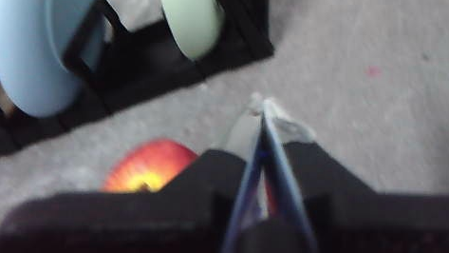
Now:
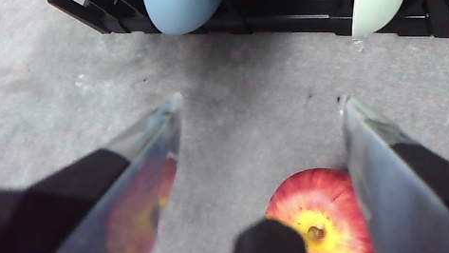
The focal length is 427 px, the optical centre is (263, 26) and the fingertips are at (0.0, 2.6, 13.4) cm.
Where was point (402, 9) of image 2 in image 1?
[224, 38]
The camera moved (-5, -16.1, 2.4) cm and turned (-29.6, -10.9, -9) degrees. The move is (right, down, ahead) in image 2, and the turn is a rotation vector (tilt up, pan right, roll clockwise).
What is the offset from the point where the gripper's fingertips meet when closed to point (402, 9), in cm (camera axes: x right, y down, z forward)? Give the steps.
In image 1: (224, 38)
Lens distortion: small
With the camera's turn undone = (224, 38) rotated by (29.6, 10.9, 9) degrees = (325, -201)
Shift in y = -201 - 9 = -210 px
Pixels from centre = -201 - 26 = -227 px
Depth = (focal length · move down - pixels from centre · move ahead) / shift = (427 · (-16.1) - (-227) · 2.4) / (-210) = (-6874.7 - (-544.8)) / (-210) = -6329.9 / (-210) = 30.1 cm
Right of the camera = (x - centre x) · depth / focal length = (402 - 263) · 30.1 / 427 = 9.8 cm
Down from the camera = (y - centre y) · depth / focal length = (9 - 26) · 30.1 / 427 = -1.2 cm
Offset = (right, down, depth) - fingertips = (9.8, -1.2, 30.1) - (0.0, 2.6, 13.4) = (9.8, -3.8, 16.7) cm
Is that point where the fingertips would close? no
